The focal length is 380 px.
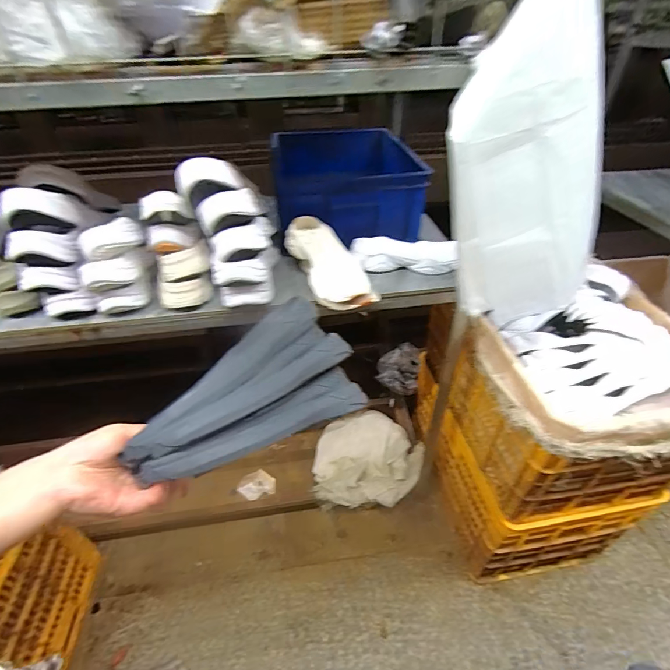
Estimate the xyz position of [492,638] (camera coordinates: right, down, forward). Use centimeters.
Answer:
(45.1, 86.9, 108.1)

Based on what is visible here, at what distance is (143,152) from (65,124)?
414 millimetres

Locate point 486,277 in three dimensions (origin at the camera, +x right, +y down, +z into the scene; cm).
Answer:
(25.8, -9.9, 64.3)

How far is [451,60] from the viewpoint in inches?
20.56

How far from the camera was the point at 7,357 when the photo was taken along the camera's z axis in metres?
1.583

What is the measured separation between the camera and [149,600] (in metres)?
1.178

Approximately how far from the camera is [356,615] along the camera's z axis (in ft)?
3.709

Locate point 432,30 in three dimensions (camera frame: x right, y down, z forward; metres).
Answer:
(0.130, -0.405, 0.501)

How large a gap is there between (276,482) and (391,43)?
4.672 ft

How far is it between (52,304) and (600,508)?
1326mm

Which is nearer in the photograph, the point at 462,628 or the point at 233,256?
the point at 233,256

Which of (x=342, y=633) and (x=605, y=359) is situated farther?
(x=342, y=633)

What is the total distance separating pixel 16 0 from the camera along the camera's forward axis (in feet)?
1.393

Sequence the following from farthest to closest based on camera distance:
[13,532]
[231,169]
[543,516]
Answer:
[543,516] → [231,169] → [13,532]

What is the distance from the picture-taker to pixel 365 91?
53.7cm

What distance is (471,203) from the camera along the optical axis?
0.576 metres

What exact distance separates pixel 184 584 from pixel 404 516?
0.759 m

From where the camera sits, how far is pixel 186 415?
0.344 m

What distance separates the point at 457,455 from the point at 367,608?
1.756ft

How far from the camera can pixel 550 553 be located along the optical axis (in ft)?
3.620

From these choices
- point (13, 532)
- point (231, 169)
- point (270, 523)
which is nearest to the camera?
point (13, 532)

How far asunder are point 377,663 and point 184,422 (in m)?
1.119
